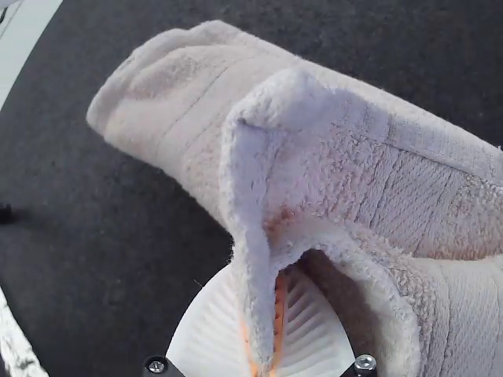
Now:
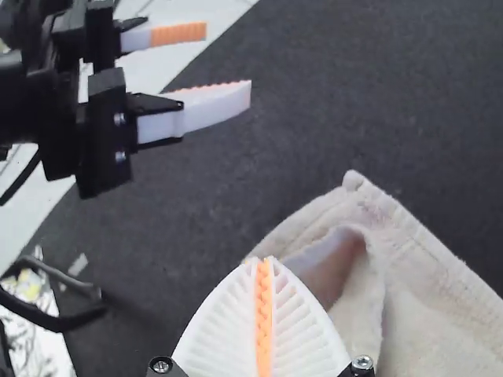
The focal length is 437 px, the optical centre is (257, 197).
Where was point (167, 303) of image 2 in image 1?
[53, 191]
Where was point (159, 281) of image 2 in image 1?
[47, 176]
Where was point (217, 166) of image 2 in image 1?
[80, 65]
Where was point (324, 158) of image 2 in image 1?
[158, 17]
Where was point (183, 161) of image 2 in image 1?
[57, 75]
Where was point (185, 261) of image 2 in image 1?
[62, 148]
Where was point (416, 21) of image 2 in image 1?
out of view
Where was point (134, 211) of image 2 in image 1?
[26, 133]
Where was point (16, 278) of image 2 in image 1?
out of view
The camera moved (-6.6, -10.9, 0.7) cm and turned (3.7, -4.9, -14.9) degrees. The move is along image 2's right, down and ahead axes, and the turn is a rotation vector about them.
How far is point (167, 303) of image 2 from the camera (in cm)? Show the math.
Same point in image 1: (53, 191)
Lens distortion: too large to triangulate
Depth by eye ≈ 33.4 cm
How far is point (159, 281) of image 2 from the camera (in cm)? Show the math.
Same point in image 1: (47, 176)
Lens distortion: too large to triangulate
Depth by eye ≈ 34.8 cm
